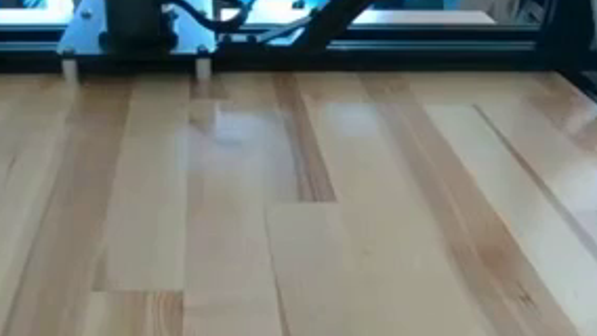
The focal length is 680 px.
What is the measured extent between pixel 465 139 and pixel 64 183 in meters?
0.269

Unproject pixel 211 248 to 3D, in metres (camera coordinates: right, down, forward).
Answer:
(-0.045, 0.042, 0.347)

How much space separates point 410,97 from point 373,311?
0.881ft

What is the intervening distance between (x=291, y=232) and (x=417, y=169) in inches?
4.45

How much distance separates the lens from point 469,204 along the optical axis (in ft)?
1.323

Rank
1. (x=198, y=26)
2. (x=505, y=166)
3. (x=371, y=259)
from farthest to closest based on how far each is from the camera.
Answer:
(x=198, y=26)
(x=505, y=166)
(x=371, y=259)

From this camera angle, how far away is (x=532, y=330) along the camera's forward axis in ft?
1.006

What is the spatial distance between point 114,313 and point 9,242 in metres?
0.084

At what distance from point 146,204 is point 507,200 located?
0.692 feet

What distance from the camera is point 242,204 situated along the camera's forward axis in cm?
38.8

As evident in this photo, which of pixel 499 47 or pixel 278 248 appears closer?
pixel 278 248

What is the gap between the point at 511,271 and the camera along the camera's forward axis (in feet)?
1.137

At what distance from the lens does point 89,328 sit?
11.31 inches

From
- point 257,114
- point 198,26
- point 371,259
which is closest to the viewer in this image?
point 371,259

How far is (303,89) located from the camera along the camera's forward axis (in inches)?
21.76

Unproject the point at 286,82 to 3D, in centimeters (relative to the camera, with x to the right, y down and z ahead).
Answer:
(-1.1, -6.7, 56.0)

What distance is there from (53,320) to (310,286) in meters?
0.120

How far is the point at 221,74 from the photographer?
1.878 feet

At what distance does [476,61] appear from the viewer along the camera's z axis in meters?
0.602

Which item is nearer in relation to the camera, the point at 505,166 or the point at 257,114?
the point at 505,166

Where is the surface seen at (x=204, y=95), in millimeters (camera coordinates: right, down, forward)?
(-73, -54, 530)

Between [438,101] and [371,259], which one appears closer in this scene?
[371,259]

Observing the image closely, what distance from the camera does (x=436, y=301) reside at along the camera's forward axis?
32.1 cm
